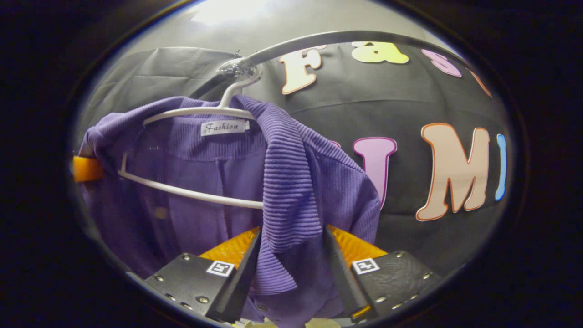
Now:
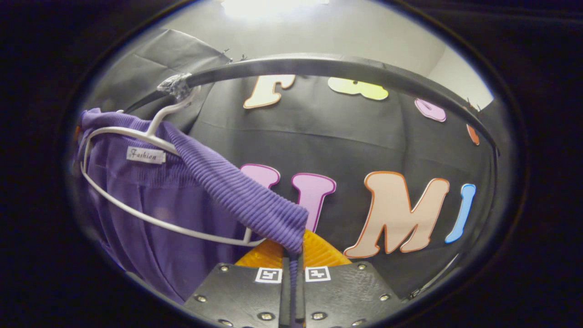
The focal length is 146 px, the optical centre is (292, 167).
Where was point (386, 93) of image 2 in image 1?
[406, 56]
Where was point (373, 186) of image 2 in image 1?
[430, 138]
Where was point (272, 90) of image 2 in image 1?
[305, 72]
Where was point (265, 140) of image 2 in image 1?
[317, 117]
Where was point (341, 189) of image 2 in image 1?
[401, 147]
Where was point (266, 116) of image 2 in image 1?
[309, 96]
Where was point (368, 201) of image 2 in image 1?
[429, 154]
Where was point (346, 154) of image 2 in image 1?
[396, 113]
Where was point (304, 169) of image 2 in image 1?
[362, 135]
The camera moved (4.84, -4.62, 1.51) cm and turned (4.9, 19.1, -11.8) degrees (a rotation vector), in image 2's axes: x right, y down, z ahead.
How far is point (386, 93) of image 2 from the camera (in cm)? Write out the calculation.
Match in image 1: (406, 56)
Lens distortion: too large to triangulate
Depth by eye ~ 39.7 cm
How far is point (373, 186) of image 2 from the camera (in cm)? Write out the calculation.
Match in image 1: (430, 138)
Lens distortion: too large to triangulate
Depth by eye ~ 34.2 cm
